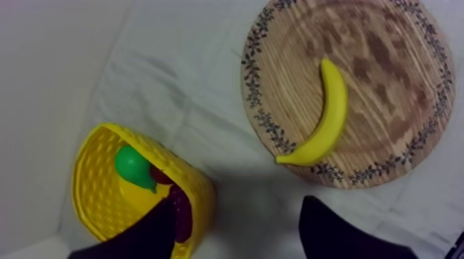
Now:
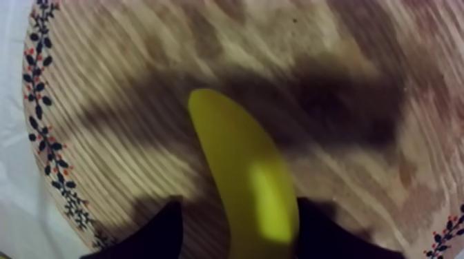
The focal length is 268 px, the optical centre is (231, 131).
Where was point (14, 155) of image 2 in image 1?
[209, 58]
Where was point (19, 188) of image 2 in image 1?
[201, 76]
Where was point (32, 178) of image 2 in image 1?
[217, 71]
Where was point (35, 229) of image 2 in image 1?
[196, 103]
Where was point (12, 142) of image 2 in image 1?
[212, 51]
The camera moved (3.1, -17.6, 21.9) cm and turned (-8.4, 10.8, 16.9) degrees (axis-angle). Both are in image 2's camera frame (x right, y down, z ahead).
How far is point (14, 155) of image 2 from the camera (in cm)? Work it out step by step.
In image 1: (209, 58)
Lens distortion: too large to triangulate
Estimated depth: about 17.4 cm
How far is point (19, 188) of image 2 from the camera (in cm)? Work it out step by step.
In image 1: (201, 76)
Lens distortion: too large to triangulate
Estimated depth: about 18.4 cm
